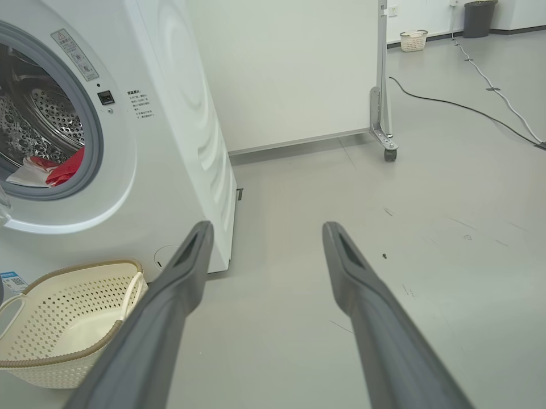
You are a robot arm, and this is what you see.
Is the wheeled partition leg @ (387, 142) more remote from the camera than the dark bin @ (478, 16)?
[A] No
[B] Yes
A
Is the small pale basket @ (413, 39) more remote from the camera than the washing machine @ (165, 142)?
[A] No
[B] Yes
B
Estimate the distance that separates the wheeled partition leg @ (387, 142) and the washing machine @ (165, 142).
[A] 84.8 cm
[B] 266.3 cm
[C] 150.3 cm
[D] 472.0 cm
A
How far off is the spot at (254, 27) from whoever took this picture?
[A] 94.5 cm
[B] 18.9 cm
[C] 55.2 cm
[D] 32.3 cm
A
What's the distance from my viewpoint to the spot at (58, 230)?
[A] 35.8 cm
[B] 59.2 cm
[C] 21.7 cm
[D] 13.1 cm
B
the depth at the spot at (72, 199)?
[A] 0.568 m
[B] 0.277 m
A
